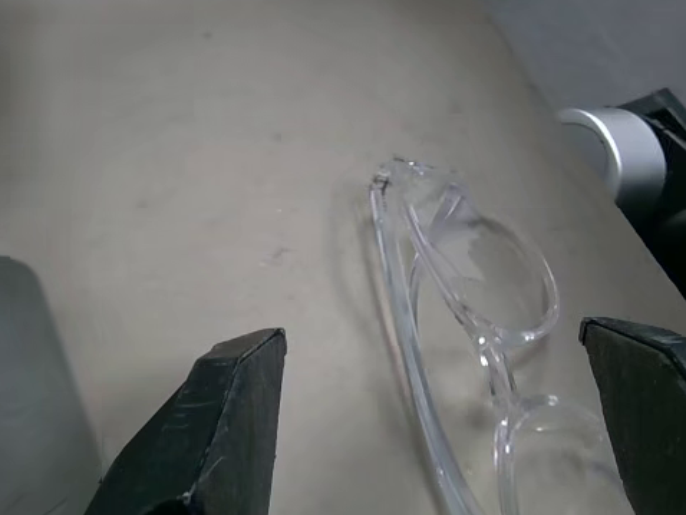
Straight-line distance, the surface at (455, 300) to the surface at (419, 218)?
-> 2.5 cm.
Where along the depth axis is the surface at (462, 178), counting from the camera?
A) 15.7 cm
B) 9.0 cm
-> A
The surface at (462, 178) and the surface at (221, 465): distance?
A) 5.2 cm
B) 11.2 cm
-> B
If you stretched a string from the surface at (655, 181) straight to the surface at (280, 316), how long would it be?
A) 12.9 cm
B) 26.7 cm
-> B
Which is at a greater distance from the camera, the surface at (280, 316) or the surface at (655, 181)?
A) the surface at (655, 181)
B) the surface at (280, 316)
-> A
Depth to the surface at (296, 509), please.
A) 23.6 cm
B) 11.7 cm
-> B
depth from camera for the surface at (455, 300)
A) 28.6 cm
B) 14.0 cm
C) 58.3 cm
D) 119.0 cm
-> B
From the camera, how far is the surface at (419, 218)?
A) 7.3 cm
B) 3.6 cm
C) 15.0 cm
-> C
